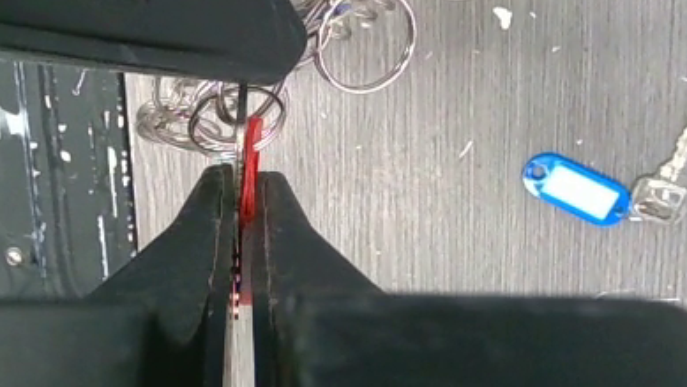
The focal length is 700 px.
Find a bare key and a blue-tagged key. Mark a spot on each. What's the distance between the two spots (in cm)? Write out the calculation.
Bare key: at (659, 198), depth ≈ 31.5 cm
Blue-tagged key: at (557, 181), depth ≈ 32.3 cm
Gap across the image ≈ 4.4 cm
Depth gap = 32.3 − 31.5 = 0.8 cm
Distance = √(gap across the image² + depth gap²) = √(4.4² + 0.8²) = 4.5 cm
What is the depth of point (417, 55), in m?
0.331
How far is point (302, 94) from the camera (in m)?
0.349
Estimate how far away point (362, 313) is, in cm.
3.7
